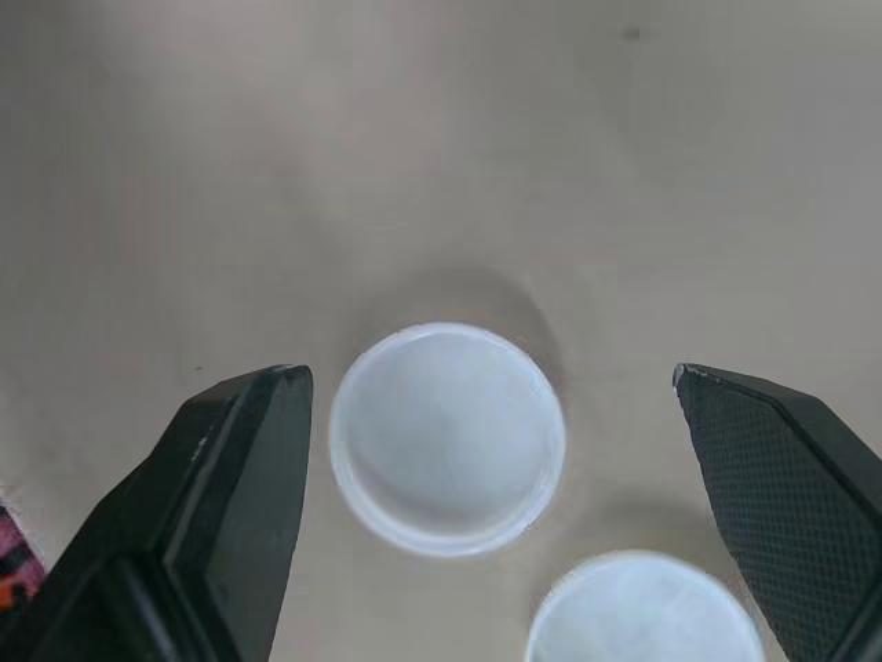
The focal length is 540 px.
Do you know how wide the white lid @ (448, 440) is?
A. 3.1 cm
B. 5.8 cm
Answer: B
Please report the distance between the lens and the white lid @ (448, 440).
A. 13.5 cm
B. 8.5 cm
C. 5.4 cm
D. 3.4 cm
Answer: A
